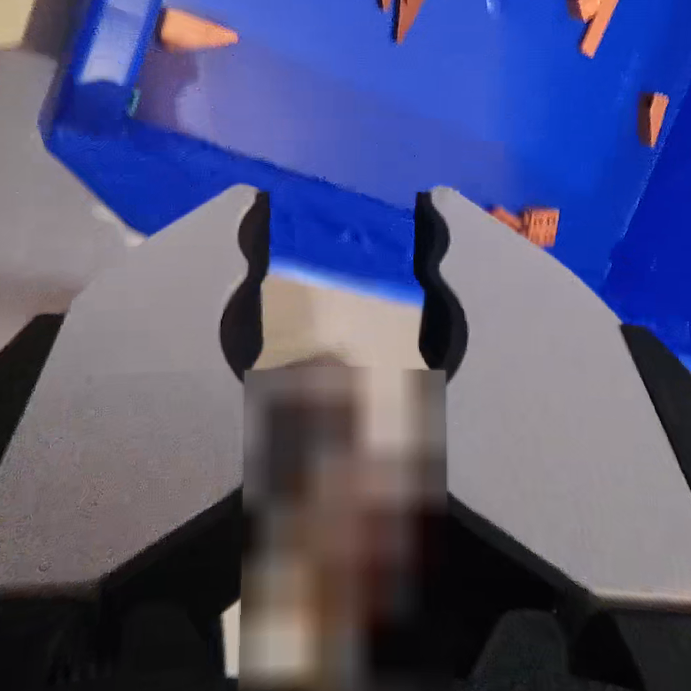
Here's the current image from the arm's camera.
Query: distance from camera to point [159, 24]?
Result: The photo places point [159, 24] at a depth of 216 millimeters.
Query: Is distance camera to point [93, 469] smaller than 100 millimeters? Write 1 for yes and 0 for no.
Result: 1
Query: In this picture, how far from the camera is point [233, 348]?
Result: Along the camera's viewing axis, point [233, 348] is 97 millimeters out.
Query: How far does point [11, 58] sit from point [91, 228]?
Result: From point [91, 228] to point [11, 58] it is 59 millimeters.
